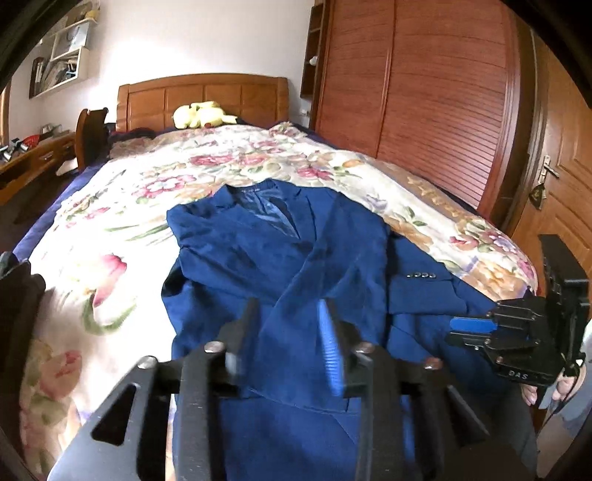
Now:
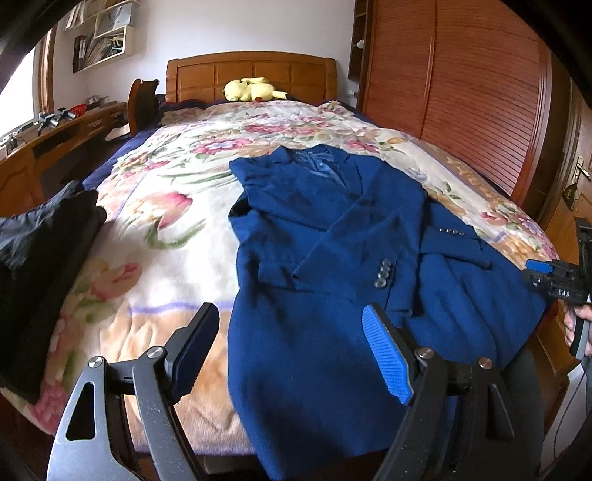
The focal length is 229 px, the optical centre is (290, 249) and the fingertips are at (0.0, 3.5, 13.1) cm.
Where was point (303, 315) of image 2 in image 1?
[251, 430]
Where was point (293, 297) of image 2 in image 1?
[238, 407]
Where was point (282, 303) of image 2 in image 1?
[226, 417]
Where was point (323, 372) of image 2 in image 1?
out of view
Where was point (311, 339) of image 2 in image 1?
[262, 461]
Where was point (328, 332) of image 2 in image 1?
[281, 449]
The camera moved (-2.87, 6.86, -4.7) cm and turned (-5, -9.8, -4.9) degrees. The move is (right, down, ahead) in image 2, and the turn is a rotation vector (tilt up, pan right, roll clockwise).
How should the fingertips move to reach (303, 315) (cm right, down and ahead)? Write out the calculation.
Same point in image 1: (251, 430)
Lens distortion: too large to triangulate
Depth ~ 19.0 cm
Right of the camera = (x - centre x) * depth / focal length = (303 - 290) * 19.0 / 229 = 1.1 cm
Down from the camera = (y - centre y) * depth / focal length = (315 - 249) * 19.0 / 229 = 5.5 cm
Offset = (right, down, depth) - fingertips = (1.1, 5.5, 19.0) - (0.0, 3.5, 13.1) = (1.1, 2.0, 5.9) cm
Would closing now pinch that exact spot? no
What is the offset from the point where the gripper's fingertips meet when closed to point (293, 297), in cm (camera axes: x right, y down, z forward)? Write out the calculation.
Same point in image 1: (238, 407)
Lens distortion: too large to triangulate
Depth ~ 20.8 cm
Right of the camera = (x - centre x) * depth / focal length = (293 - 290) * 20.8 / 229 = 0.3 cm
Down from the camera = (y - centre y) * depth / focal length = (297 - 249) * 20.8 / 229 = 4.4 cm
Offset = (right, down, depth) - fingertips = (0.3, 4.4, 20.8) - (0.0, 3.5, 13.1) = (0.3, 0.9, 7.7) cm
Would closing now pinch that exact spot? no
